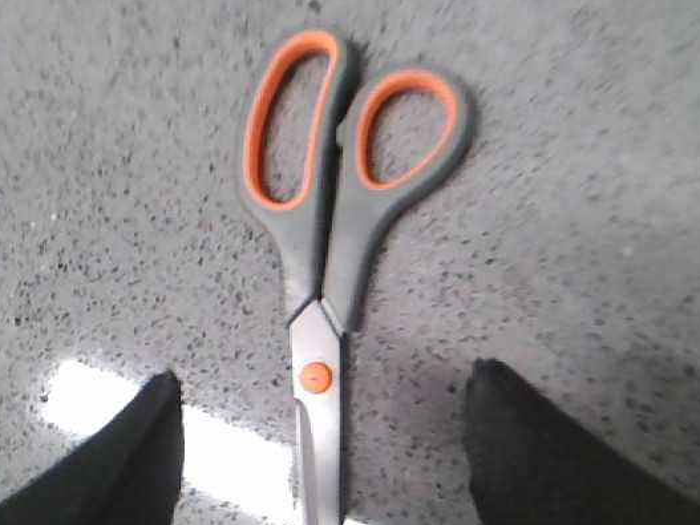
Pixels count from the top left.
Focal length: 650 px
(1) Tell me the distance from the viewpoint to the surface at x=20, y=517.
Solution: 7.2 cm
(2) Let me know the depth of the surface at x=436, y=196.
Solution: 21.6 cm
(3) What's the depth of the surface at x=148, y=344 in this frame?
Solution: 22.0 cm
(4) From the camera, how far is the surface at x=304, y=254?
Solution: 20.8 cm
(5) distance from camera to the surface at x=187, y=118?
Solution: 23.6 cm
